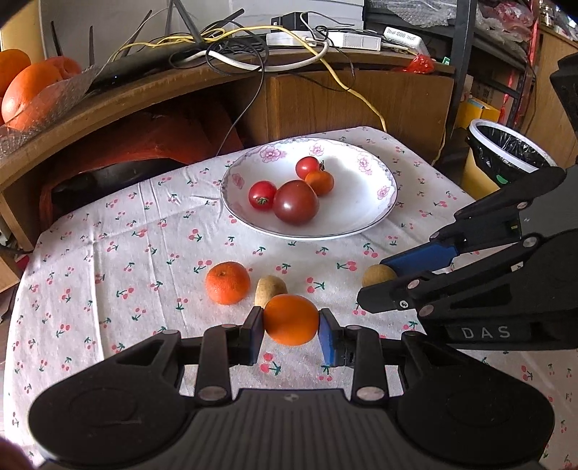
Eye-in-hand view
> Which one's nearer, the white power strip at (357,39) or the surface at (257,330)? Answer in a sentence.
Out of the white power strip at (357,39) and the surface at (257,330), closest to the camera is the surface at (257,330).
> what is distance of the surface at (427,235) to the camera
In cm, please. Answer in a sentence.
From the viewpoint of this photo, the surface at (427,235) is 25.5cm away.
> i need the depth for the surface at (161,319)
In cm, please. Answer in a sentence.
The depth of the surface at (161,319) is 19.8cm.
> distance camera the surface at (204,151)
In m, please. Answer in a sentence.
Seen from the camera, the surface at (204,151) lies at a depth of 0.386m.
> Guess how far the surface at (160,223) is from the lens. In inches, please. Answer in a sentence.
The surface at (160,223) appears at a camera distance of 10.8in.
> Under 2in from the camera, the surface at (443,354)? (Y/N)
N
